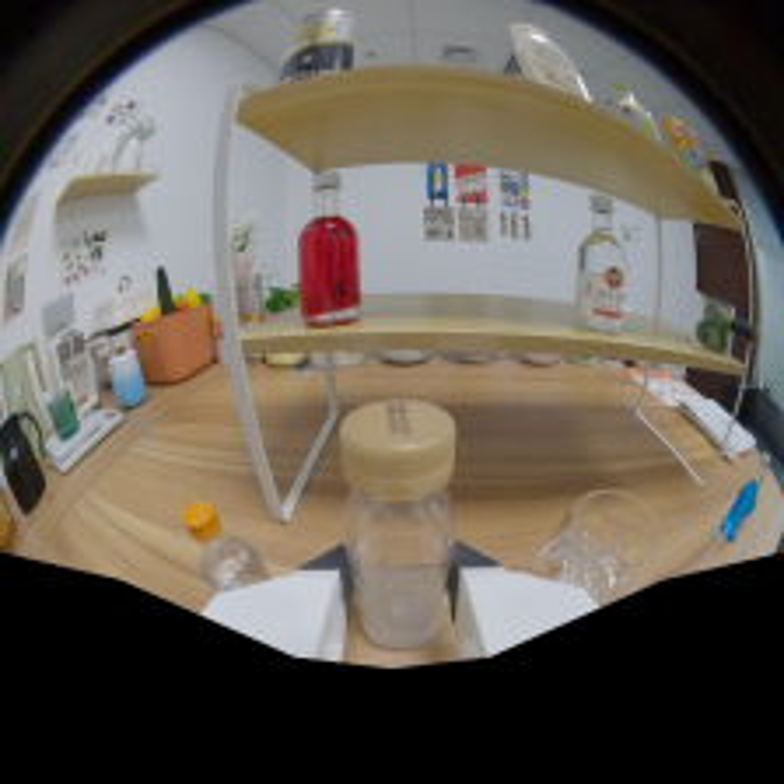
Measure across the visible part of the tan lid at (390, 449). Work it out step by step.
Physical size ~ 3.2 cm
Edges: (341, 449), (453, 449)
Size in pixels = 453 - 341 = 112 px
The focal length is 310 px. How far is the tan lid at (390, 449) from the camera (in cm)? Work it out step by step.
Distance = focal length * physical size / size in pixels = 310 * 3.2 / 112 = 8.9 cm
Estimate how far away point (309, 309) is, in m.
0.173
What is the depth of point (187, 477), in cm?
27.9
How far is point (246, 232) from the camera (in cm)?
111.4
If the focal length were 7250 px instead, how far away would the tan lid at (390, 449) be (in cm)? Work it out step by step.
Distance = focal length * physical size / size in pixels = 7250 * 3.2 / 112 = 207.1 cm
